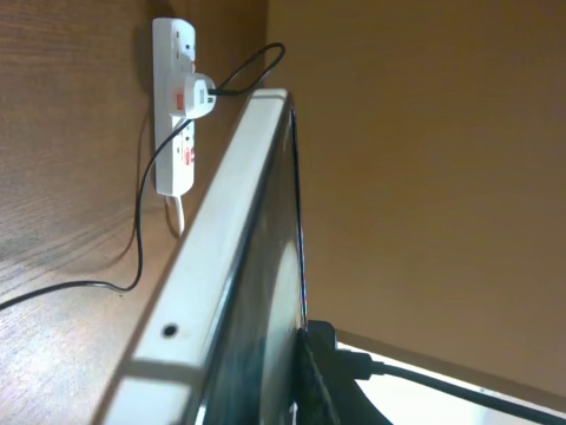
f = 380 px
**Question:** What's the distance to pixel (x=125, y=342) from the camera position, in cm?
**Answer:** 47.1 cm.

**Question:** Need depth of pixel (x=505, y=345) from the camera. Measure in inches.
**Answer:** 30.9 in.

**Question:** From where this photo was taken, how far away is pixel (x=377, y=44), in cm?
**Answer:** 72.0 cm.

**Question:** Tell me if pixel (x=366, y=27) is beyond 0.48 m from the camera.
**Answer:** Yes.

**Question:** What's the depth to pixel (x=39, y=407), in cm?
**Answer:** 35.0 cm.

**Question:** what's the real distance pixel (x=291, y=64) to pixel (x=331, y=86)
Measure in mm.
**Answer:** 97 mm.

